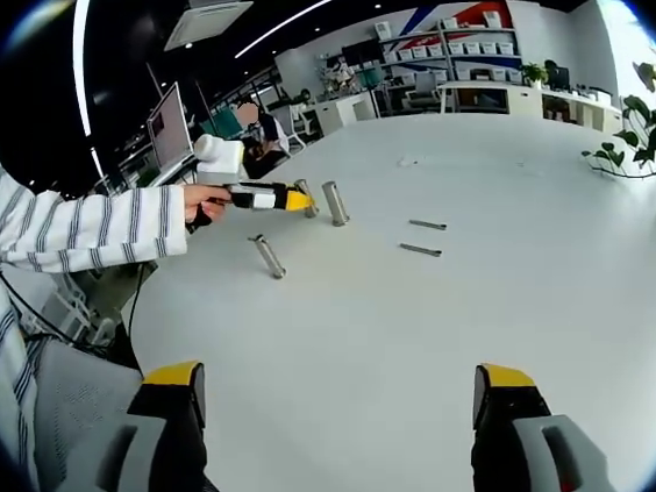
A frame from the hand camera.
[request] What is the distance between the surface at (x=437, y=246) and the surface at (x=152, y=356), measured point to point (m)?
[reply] 0.413 m
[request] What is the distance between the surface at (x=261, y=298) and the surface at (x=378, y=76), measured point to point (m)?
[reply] 4.700 m
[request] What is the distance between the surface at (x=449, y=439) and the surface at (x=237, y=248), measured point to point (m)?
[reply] 0.411 m
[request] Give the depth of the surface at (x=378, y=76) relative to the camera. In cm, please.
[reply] 363.2 cm
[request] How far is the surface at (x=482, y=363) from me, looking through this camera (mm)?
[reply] 146 mm
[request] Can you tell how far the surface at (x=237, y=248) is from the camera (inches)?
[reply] 16.5 in
